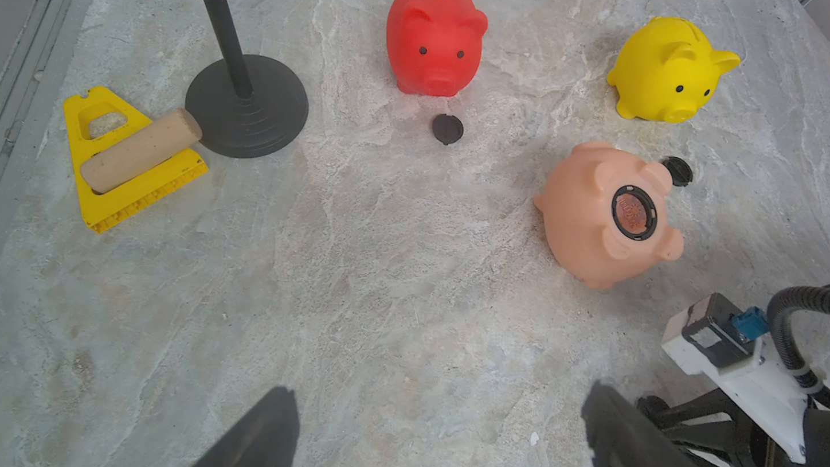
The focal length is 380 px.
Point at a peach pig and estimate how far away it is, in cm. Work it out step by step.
Pixel: (596, 223)
Opposite edges: (546, 237), (671, 183)
Size in the image = √((671 − 546)² + (237 − 183)²) = 136 px
Physical size ≈ 11.3 cm
Distance = focal length × physical size ÷ size in the image = 380 × 11.3 ÷ 136 = 31.6 cm
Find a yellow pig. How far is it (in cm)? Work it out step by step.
Pixel: (668, 71)
Opposite edges: (627, 41), (703, 106)
Size in the image = √((703 − 627)² + (106 − 41)²) = 100 px
Physical size ≈ 11.0 cm
Distance = focal length × physical size ÷ size in the image = 380 × 11.0 ÷ 100 = 41.8 cm
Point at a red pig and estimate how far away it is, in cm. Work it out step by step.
Pixel: (434, 38)
Opposite edges: (386, 31), (482, 41)
Size in the image = √((482 − 386)² + (41 − 31)²) = 97 px
Physical size ≈ 9.7 cm
Distance = focal length × physical size ÷ size in the image = 380 × 9.7 ÷ 97 = 38.0 cm
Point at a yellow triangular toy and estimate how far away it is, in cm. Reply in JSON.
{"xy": [85, 137], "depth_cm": 33.6}
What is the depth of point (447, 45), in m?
0.366
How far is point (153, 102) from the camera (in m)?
0.369
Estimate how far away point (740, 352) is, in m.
0.233
